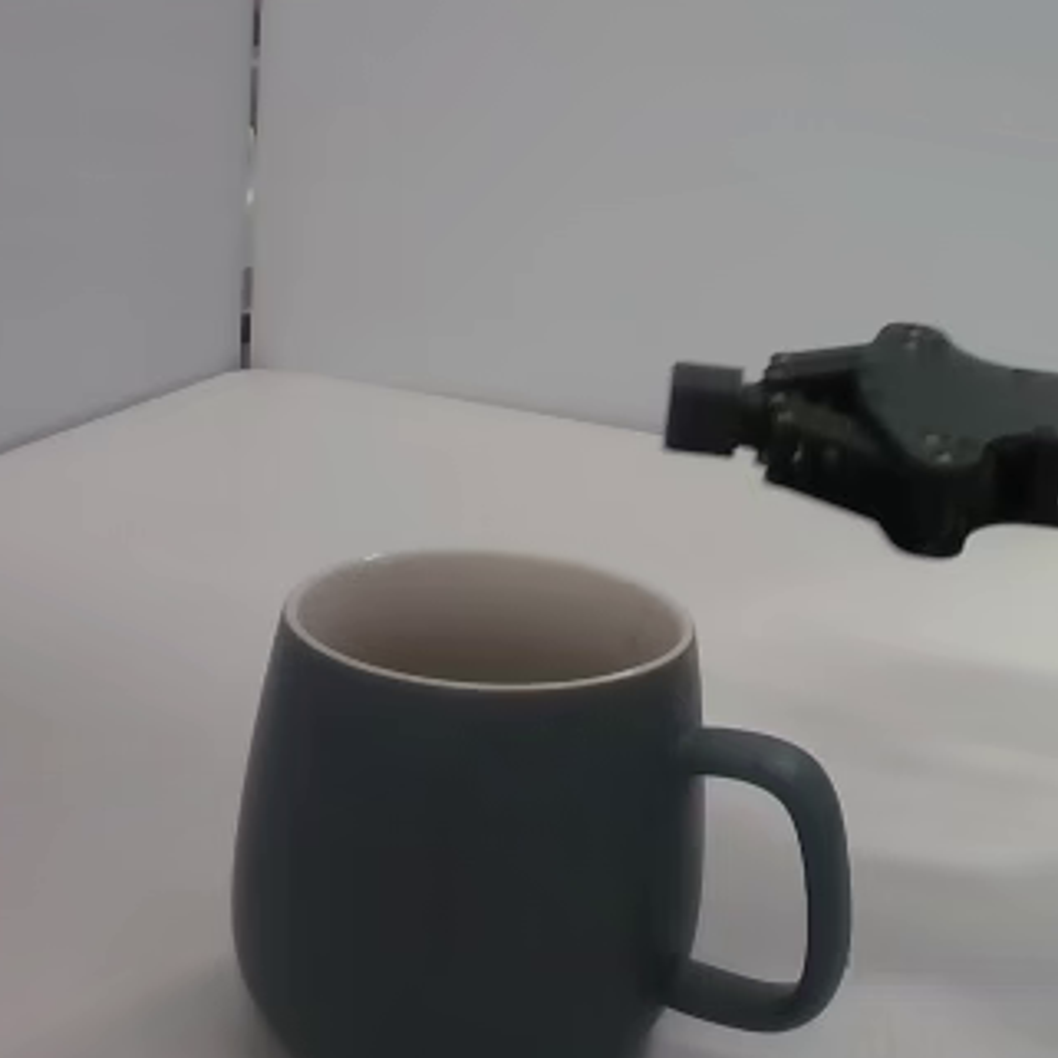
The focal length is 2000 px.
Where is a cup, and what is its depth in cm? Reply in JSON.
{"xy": [486, 749], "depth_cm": 36.6}
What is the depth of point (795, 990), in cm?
40.0
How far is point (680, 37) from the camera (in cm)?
81.5
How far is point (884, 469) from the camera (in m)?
0.461
